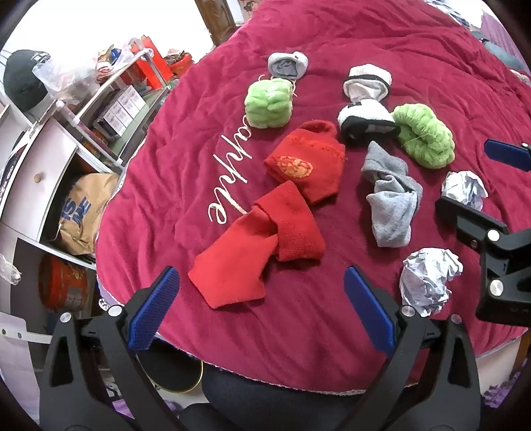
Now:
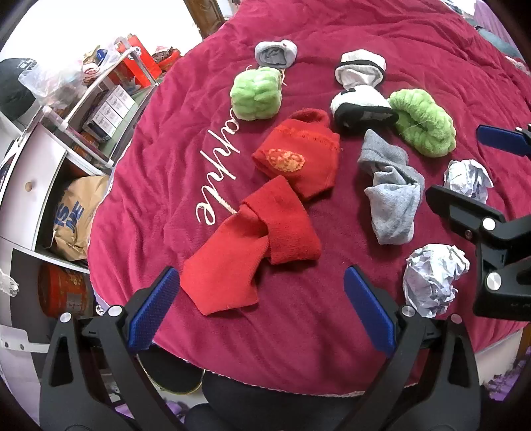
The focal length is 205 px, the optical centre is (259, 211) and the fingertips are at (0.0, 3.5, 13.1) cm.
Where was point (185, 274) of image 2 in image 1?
[195, 268]
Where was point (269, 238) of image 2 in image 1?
[278, 236]
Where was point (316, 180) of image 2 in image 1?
[323, 186]
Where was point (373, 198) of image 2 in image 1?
[374, 204]
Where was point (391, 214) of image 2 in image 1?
[389, 218]
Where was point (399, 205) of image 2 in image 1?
[396, 210]
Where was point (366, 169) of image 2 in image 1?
[368, 177]
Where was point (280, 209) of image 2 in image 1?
[289, 210]
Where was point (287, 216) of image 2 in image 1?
[295, 218]
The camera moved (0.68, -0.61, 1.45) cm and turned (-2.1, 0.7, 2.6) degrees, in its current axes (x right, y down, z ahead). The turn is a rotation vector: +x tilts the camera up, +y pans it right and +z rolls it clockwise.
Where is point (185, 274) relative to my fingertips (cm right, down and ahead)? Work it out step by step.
Same point in image 1: (195, 268)
Lens distortion: too large to triangulate
Depth: about 16.4 cm
Right of the camera: about -6.5 cm
Down from the camera: about 5.5 cm
From the fingertips = (right, down, depth) - fingertips = (-6.5, 5.5, 16.4) - (0.0, 3.5, 13.1) = (-6.5, 2.0, 3.3) cm
Between the fingers? no
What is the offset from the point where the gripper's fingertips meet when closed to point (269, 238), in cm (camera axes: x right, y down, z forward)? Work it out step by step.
Same point in image 1: (278, 236)
Lens distortion: small
Corrected for the turn = (278, 236) rotated by (2.1, -0.7, -2.6) degrees = (276, 228)
Disparity in y = 228 - 238 = -10 px
Pixels from centre = 228 - 211 = 17 px
Depth = (focal length * move down - pixels from centre * move ahead) / disparity = (205 * (-0.61) - 17 * 1.45) / (-10) = (-125.05 - 24.65) / (-10) = -149.7 / (-10) = 15.0 cm
Right of the camera = (x - centre x) * depth / focal length = (269 - 259) * 15.0 / 205 = 0.7 cm
Down from the camera = (y - centre y) * depth / focal length = (238 - 211) * 15.0 / 205 = 2.0 cm
From the fingertips = (right, down, depth) - fingertips = (0.7, 2.0, 15.0) - (0.0, 3.5, 13.1) = (0.7, -1.5, 1.9) cm
Between the fingers? no
